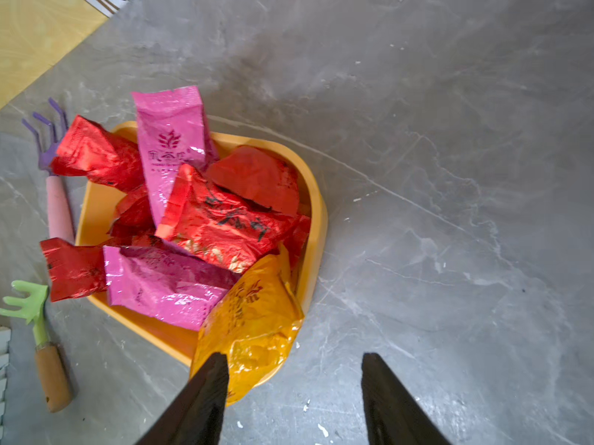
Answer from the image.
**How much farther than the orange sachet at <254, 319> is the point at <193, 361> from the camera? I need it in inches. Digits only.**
1.3

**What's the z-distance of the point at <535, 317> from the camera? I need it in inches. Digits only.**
6.8

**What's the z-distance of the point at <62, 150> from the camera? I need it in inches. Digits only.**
8.1

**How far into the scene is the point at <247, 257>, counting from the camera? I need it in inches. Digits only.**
6.9

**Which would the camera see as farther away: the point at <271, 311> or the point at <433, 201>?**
point at <433, 201>

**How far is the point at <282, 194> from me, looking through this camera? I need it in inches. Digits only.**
6.1

